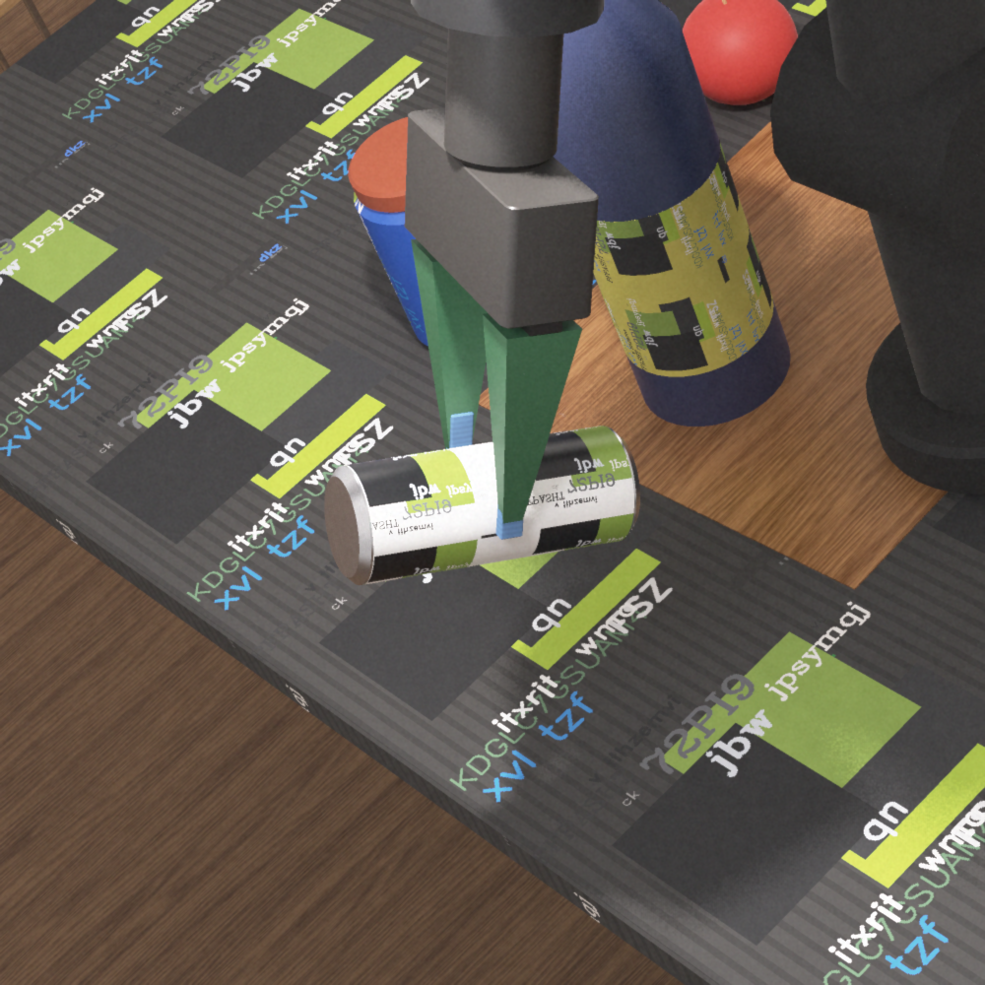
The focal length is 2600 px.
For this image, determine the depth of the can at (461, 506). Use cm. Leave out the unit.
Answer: 113
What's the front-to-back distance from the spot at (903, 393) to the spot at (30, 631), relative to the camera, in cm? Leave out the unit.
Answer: 151
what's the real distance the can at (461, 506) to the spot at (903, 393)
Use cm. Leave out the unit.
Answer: 34
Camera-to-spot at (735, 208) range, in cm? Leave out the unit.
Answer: 139
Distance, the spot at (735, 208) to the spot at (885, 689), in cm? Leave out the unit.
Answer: 28
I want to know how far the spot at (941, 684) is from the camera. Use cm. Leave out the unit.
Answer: 128
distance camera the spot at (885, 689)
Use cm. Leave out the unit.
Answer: 129
